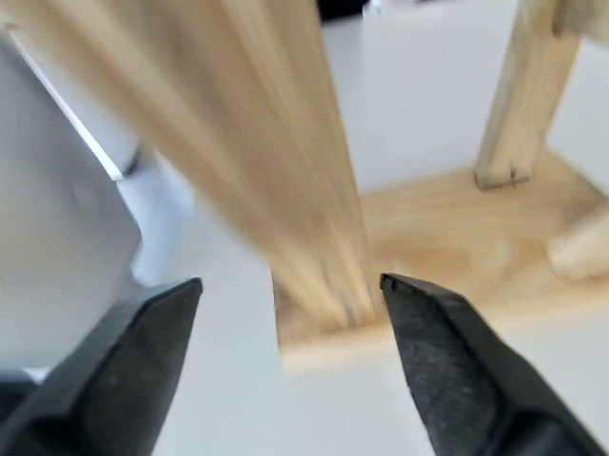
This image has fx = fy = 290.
Taking the spot at (405,286) as the reference, the spot at (567,13) is farther away by 4.5 cm.
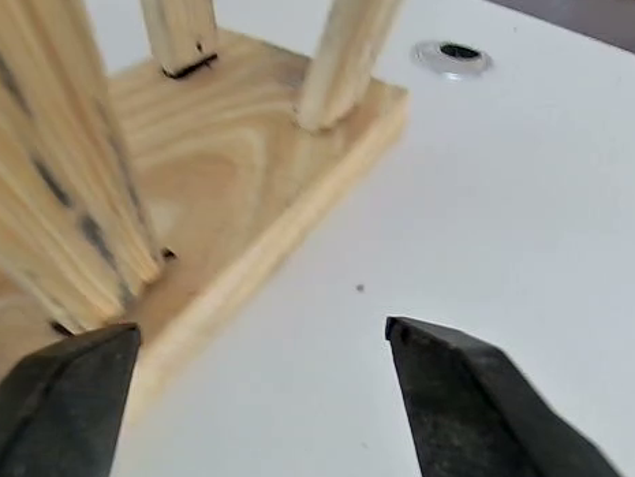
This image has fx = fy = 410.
Taking the spot at (30,267) as the reference, the seat board @ (215,183) is farther away by 9.2 cm.
